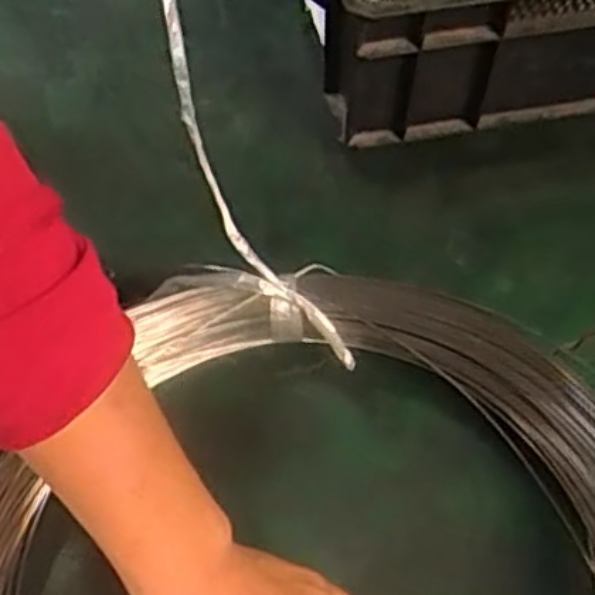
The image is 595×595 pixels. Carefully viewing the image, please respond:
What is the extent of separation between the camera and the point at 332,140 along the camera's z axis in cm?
57.9

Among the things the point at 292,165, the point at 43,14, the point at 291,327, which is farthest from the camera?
the point at 43,14

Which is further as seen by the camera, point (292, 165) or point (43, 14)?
point (43, 14)

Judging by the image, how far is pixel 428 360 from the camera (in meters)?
0.450

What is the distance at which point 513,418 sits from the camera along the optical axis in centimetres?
43.2

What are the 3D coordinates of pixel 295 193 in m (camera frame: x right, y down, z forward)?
(-0.001, -0.069, 0.569)

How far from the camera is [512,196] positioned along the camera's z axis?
1.841 ft

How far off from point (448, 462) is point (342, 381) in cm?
7.9

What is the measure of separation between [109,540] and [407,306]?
0.210 meters

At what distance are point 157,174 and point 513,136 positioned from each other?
9.63 inches

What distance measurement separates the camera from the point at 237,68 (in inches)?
24.64

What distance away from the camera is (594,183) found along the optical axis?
1.869 feet

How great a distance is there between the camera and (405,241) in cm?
54.5

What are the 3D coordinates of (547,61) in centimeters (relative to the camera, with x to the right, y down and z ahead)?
(16.0, -14.9, 54.0)

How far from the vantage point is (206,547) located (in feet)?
1.084

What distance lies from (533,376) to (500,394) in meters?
0.021

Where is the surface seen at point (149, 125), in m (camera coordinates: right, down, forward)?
(-0.101, -0.116, 0.584)

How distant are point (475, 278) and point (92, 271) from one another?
0.295 metres

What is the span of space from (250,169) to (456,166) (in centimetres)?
14.2

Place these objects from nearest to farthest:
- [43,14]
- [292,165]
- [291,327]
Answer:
[291,327] < [292,165] < [43,14]

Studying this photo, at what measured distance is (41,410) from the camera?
279 millimetres
